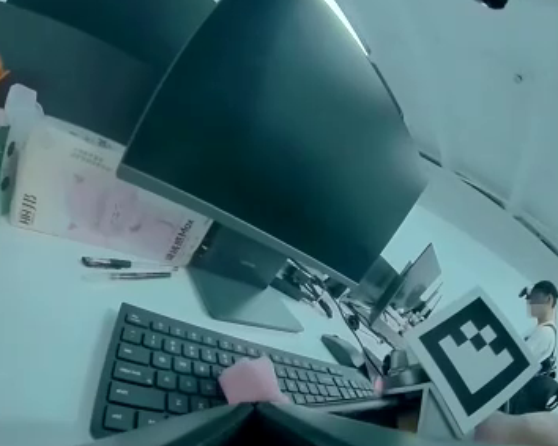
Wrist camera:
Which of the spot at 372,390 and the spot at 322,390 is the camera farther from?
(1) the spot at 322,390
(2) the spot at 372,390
2
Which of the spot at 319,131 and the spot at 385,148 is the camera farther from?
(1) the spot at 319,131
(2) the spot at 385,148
2
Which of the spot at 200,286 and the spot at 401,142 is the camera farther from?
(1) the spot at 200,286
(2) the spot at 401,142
2
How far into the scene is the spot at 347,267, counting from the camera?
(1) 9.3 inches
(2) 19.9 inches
2
